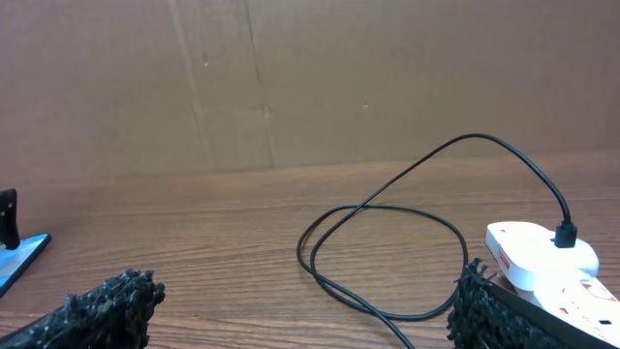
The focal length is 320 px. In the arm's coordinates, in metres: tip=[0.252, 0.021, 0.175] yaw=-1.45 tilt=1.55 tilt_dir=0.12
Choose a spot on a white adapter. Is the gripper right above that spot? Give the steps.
White adapter: at (552, 272)
Where the gripper would land: below the picture
Gap right in the picture ≈ 0.190 m
Gap up in the picture ≈ 0.132 m
Picture right, in the arm's axes = (cos(yaw), sin(yaw)) = (cos(-1.45), sin(-1.45)) = (0.121, -0.993)
Picture up, in the arm's axes = (-sin(yaw), cos(yaw)) = (0.993, 0.121)
Move = gap right × picture right + gap up × picture up = 0.190 × (0.121, -0.993) + 0.132 × (0.993, 0.121) = (0.154, -0.173) m
Target = tip + move = (0.252, 0.021) + (0.154, -0.173) = (0.406, -0.152) m
Length of the move = √(0.154² + (-0.173)²) = 0.232 m
Lined up (within 0.02 m)? 0.232 ≥ 0.02, so no
